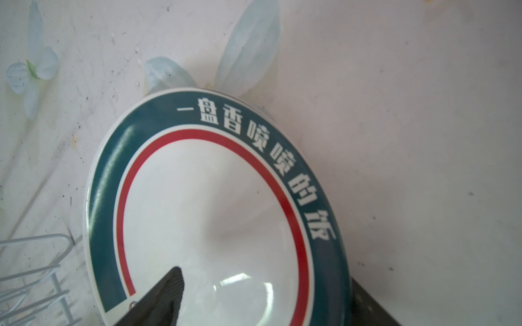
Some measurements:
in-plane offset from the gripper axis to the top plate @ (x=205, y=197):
2.9 cm left and 2.5 cm up
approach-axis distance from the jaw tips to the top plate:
3.1 cm
